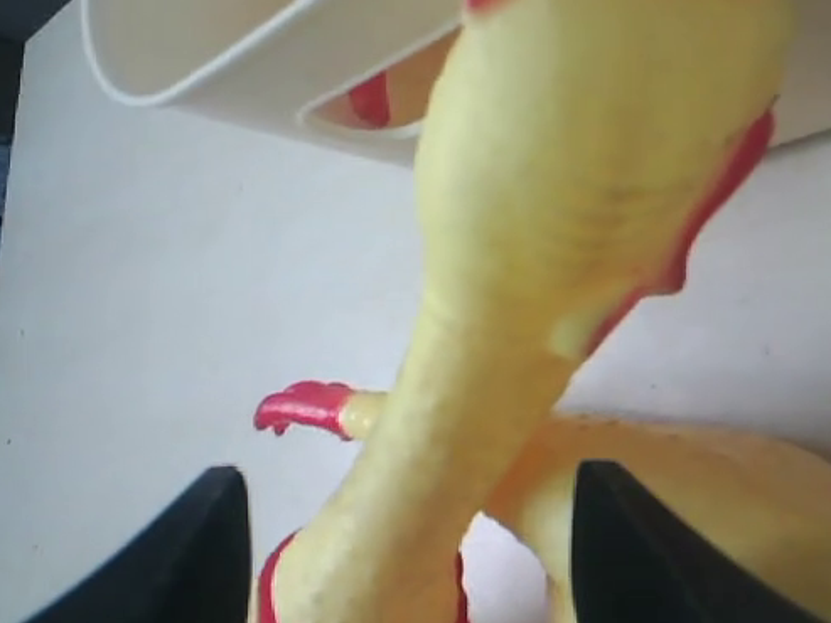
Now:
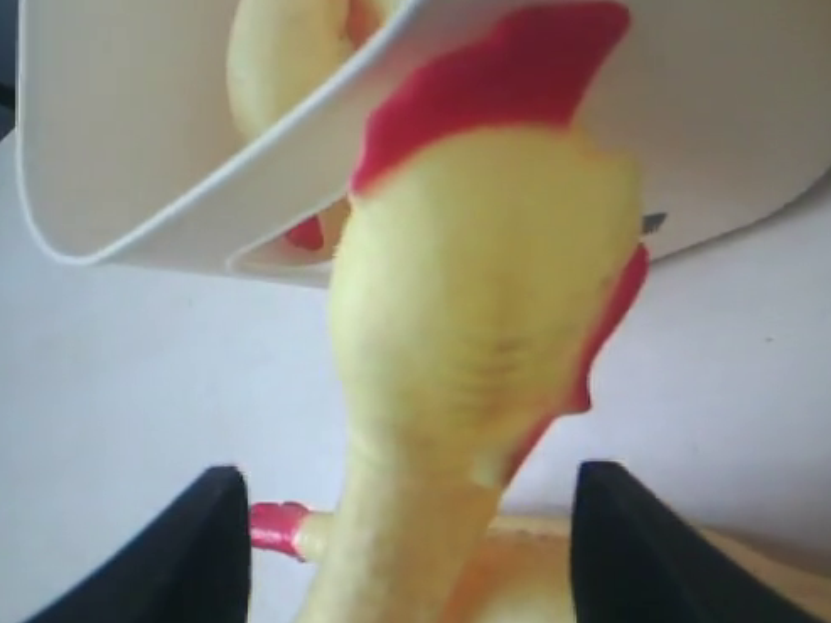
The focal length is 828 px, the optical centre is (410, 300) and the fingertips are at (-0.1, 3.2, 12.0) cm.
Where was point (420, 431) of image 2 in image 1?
[506, 287]
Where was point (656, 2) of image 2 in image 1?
out of view
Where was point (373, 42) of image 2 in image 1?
out of view
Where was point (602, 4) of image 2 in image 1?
out of view
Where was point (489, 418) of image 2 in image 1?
[583, 279]
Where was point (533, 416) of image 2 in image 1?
[627, 285]
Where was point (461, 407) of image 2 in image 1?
[556, 262]
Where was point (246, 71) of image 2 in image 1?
out of view
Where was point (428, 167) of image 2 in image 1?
out of view
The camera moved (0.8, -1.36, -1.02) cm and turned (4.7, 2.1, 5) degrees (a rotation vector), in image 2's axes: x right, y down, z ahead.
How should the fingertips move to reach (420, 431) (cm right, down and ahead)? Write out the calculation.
Match in image 1: (506, 287)
Lens distortion: small
With the camera's turn undone = (506, 287) rotated by (-4.7, -2.1, -5) degrees = (477, 348)
Parallax in y = 348 - 431 = -83 px
Pixels from centre = 348 - 300 = 48 px
Depth = (focal length · move down - pixels from centre · move ahead) / parallax = (828 · (-1.36) - 48 · (-1.02)) / (-83) = (-1126.08 - (-48.96)) / (-83) = -1077.12 / (-83) = 13.0 cm
Right of the camera = (x - centre x) · depth / focal length = (420 - 410) · 13.0 / 828 = 0.2 cm
Down from the camera = (y - centre y) · depth / focal length = (431 - 300) · 13.0 / 828 = 2.1 cm
From the fingertips = (right, down, depth) - fingertips = (0.2, 2.1, 13.0) - (-0.1, 3.2, 12.0) = (0.3, -1.1, 1.0) cm
If I closed now, would that point be between the fingertips? maybe
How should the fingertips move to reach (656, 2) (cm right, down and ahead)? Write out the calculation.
Match in image 1: out of view, so can't triangulate
Depth by eye ≈ 13.7 cm
Right of the camera = (x - centre x) · depth / focal length = (656 - 410) · 13.7 / 828 = 4.1 cm
Down from the camera = (y - centre y) · depth / focal length = (2 - 300) · 13.7 / 828 = -4.9 cm
From the fingertips = (right, down, depth) - fingertips = (4.1, -4.9, 13.7) - (-0.1, 3.2, 12.0) = (4.2, -8.1, 1.7) cm
If I closed now, would that point be between the fingertips? no
